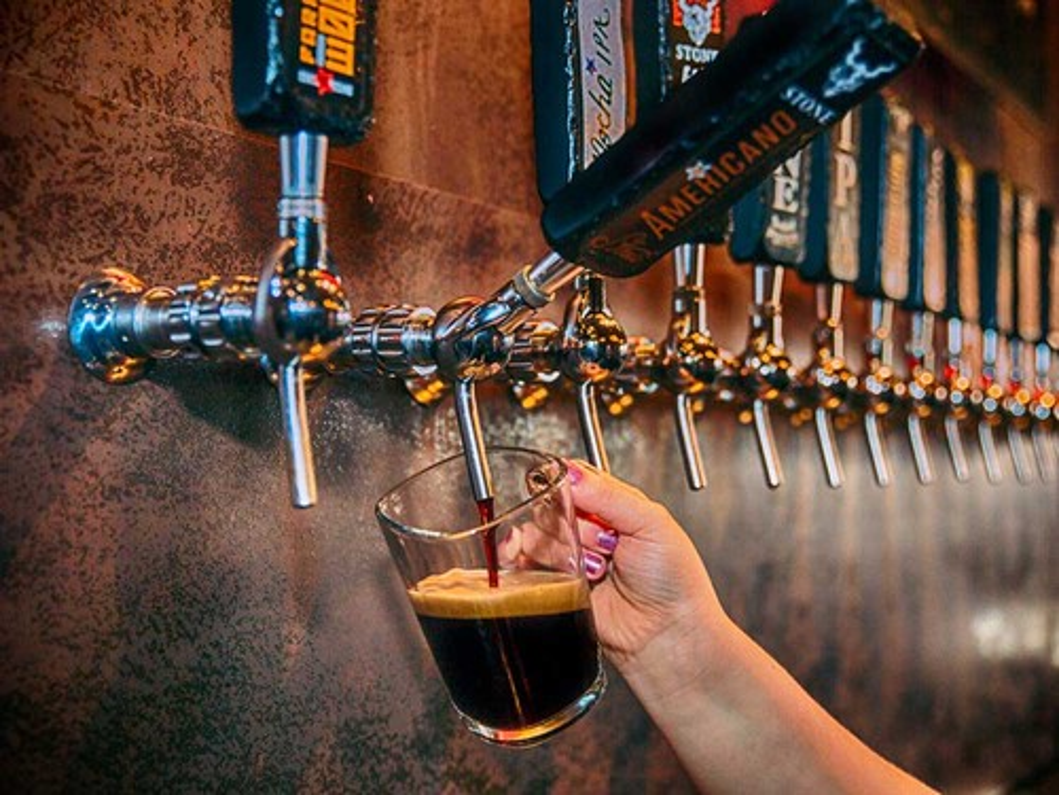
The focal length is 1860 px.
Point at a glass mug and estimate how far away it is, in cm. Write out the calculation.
Position in the image: (511, 620)
Opposite edges: (456, 456), (545, 738)
Span in pixels = sqrt((545 - 456)^2 + (738 - 456)^2) = 296 px
True span: about 11.0 cm
Distance from the camera = focal length * true span / span in pixels = 1860 * 11.0 / 296 = 69.1 cm
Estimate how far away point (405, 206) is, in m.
0.85
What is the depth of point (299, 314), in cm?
62.2
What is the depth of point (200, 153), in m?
0.74
